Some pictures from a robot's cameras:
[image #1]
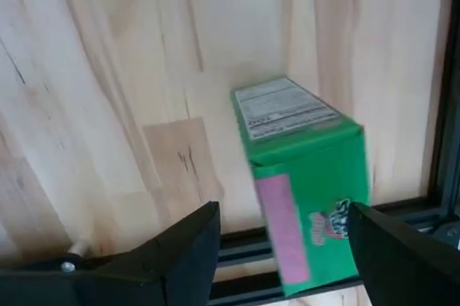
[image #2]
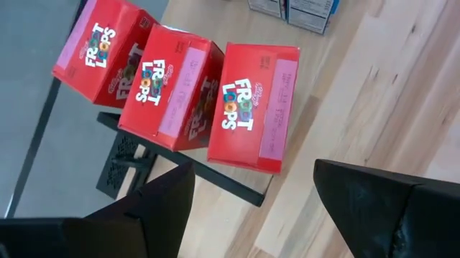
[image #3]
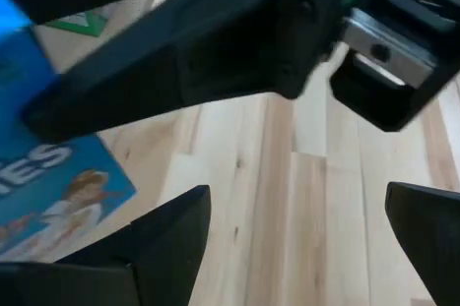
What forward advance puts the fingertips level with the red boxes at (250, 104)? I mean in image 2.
30 mm
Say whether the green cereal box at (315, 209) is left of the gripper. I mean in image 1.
no
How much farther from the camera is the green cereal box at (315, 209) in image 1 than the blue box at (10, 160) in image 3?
45 mm
